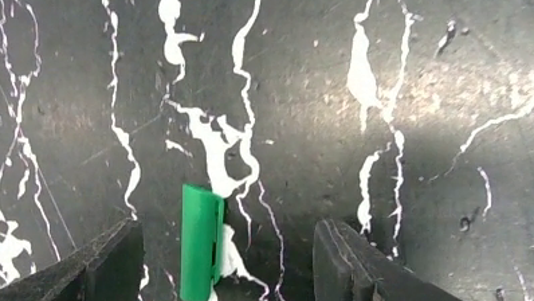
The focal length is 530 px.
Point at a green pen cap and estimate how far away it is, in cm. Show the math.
Pixel: (203, 218)
Opposite edges: (182, 243), (221, 245)
Apparent size = √((221 − 182)² + (245 − 243)²) = 39 px
Real size ≈ 1.4 cm
Distance = focal length × real size / apparent size = 530 × 1.4 / 39 = 19.0 cm
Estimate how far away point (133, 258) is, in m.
0.135
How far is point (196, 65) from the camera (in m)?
0.193
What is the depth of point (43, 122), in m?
0.211
